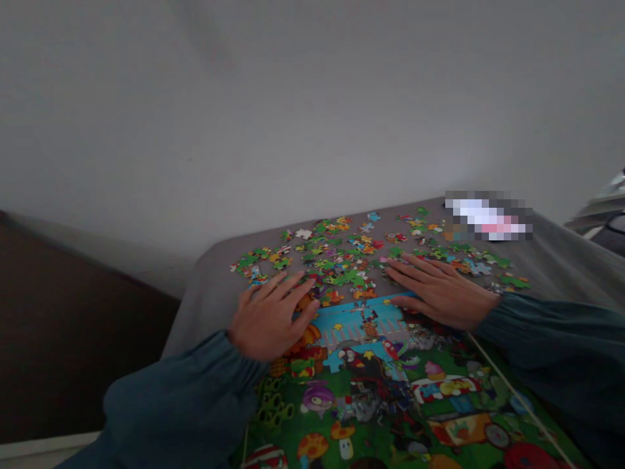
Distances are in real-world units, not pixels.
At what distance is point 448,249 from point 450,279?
113 millimetres

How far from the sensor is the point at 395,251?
1.230ft

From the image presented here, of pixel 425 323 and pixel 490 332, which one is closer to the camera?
pixel 490 332

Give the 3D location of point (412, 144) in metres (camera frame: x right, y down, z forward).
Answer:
(0.508, -0.603, 1.011)

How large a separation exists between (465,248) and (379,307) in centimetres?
21.2

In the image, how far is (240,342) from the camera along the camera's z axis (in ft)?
0.743

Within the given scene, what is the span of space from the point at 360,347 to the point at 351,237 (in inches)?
9.92

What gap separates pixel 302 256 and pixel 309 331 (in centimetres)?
17.2

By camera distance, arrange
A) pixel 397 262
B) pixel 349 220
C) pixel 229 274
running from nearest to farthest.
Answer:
pixel 397 262 → pixel 229 274 → pixel 349 220

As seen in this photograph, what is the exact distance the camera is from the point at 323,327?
0.951ft

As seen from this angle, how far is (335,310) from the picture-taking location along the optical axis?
307mm

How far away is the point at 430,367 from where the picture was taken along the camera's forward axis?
0.734 ft

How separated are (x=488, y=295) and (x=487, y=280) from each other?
9.1cm

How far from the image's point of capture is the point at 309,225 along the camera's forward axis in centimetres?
47.8

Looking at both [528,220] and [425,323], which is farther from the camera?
[528,220]

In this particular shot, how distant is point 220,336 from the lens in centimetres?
23.4

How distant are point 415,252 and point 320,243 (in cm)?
18.5

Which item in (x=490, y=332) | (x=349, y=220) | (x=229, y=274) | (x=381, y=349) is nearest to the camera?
(x=490, y=332)

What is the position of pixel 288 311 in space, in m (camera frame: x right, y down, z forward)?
(-0.028, 0.128, 0.262)

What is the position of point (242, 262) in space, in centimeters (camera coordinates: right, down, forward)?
(-13.5, 7.3, 42.4)

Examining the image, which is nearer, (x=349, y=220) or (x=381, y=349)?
(x=381, y=349)

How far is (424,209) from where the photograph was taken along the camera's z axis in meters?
0.456

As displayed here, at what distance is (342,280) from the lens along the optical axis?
1.138 feet
